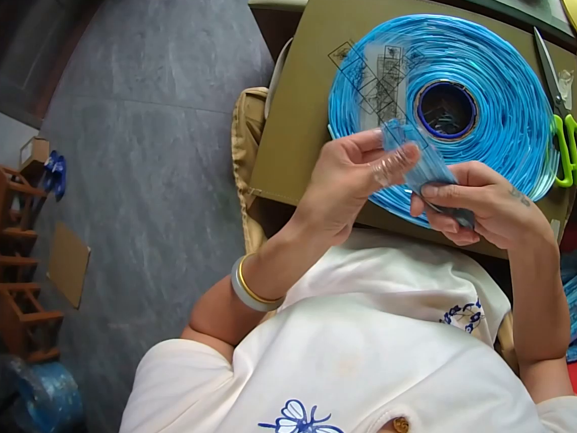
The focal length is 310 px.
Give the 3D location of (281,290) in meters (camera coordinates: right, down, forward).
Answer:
(-0.008, 0.069, 0.286)

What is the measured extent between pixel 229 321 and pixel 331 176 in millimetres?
183

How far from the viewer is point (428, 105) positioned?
0.360 metres

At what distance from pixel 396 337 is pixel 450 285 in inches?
5.61

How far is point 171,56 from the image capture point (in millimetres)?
1228

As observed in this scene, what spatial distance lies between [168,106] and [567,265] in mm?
1422

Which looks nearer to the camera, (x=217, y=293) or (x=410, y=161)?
(x=410, y=161)

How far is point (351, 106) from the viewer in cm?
35.0

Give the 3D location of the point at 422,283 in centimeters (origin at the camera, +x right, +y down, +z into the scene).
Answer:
(15.2, 8.0, 33.0)

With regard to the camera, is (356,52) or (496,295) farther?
(496,295)

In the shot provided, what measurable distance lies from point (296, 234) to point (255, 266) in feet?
0.185

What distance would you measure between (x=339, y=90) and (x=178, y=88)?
1.055 meters

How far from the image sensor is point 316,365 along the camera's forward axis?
202 mm

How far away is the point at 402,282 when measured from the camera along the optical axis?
0.333 metres

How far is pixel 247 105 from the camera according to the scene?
43.2cm

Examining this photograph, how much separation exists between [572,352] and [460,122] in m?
0.531

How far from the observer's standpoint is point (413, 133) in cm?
22.0

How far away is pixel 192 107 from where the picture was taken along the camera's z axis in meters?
1.135

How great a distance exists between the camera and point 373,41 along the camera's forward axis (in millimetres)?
336

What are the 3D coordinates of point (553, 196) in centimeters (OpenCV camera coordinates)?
(36.5, -2.5, 31.5)
